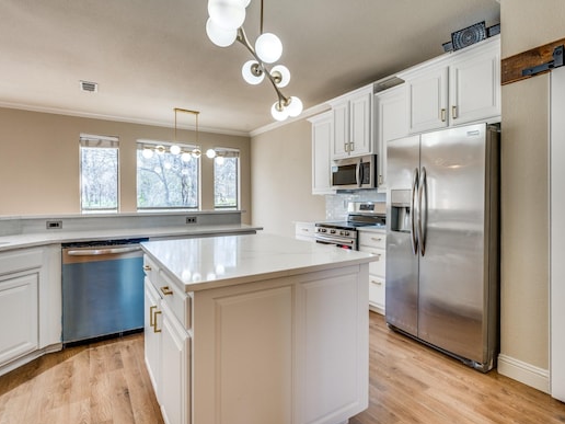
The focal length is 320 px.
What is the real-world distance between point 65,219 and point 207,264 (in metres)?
2.39

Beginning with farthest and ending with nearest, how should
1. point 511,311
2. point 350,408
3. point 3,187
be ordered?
point 3,187 → point 511,311 → point 350,408

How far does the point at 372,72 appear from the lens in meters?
3.48

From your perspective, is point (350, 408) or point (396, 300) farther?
point (396, 300)

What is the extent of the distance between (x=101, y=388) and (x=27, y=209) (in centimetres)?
414

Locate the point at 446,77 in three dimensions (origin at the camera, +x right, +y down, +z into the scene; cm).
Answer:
(139, -114, 257)

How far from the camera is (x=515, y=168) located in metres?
2.04

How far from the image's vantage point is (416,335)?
8.54 feet

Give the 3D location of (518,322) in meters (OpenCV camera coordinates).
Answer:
(1.61, 0.75, 2.05)

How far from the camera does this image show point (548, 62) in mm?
1829

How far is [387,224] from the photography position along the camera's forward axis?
113 inches

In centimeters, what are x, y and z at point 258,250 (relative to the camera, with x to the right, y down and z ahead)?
(-13, 22, 189)

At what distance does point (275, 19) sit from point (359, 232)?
2.19 m

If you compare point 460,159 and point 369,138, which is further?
point 369,138

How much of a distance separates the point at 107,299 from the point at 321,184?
2.80 m

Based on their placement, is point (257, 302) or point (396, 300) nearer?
point (257, 302)

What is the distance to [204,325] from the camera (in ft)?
4.11

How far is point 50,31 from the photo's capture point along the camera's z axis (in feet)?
9.20

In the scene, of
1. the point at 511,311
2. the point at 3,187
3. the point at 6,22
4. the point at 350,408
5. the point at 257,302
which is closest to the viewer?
the point at 257,302

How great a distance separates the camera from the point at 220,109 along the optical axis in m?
5.09

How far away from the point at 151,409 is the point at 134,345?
1.01 metres

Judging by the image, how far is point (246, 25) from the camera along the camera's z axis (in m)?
2.59

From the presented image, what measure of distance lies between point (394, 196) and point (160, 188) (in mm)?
4692
